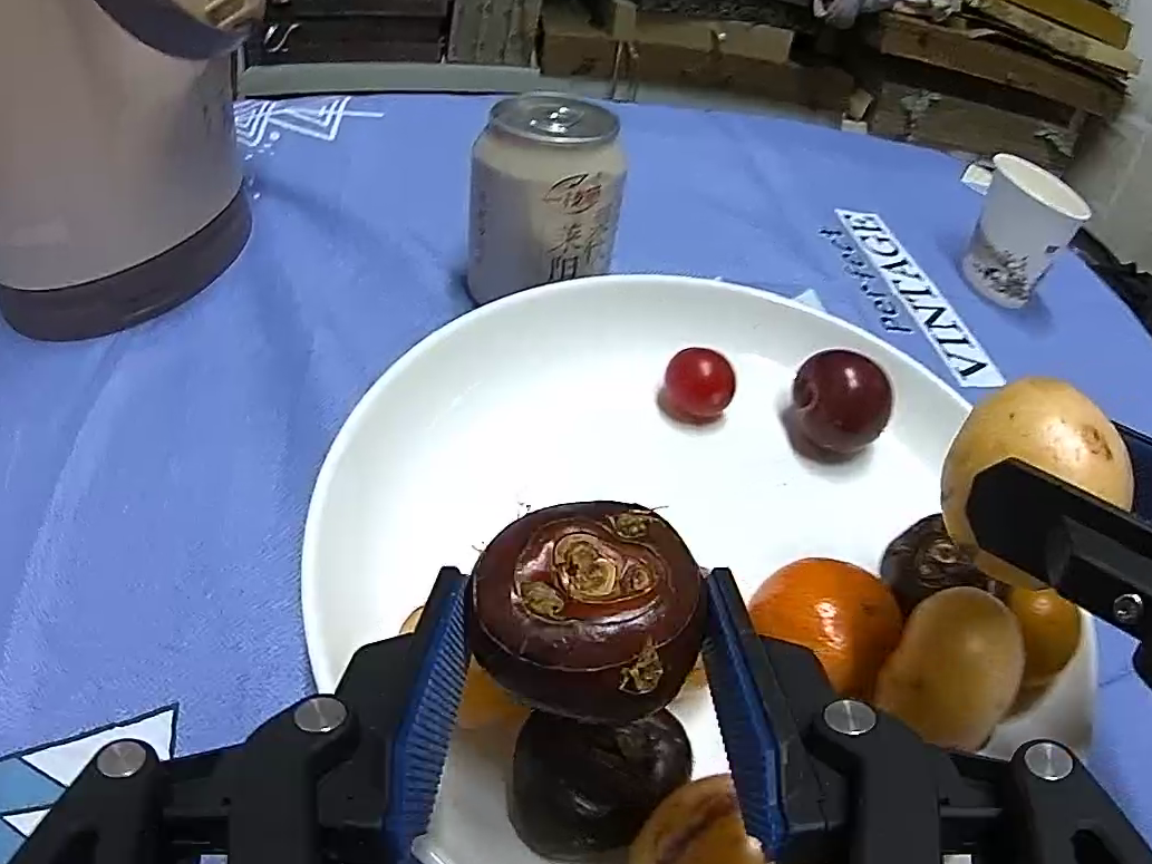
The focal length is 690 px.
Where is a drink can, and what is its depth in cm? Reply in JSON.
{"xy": [550, 164], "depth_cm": 24.9}
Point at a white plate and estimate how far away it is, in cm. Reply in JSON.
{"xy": [525, 405], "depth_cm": 24.8}
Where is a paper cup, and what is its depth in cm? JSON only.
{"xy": [1033, 214], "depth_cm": 34.0}
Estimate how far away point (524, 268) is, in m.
0.277
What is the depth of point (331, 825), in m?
0.062
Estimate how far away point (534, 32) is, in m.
1.126
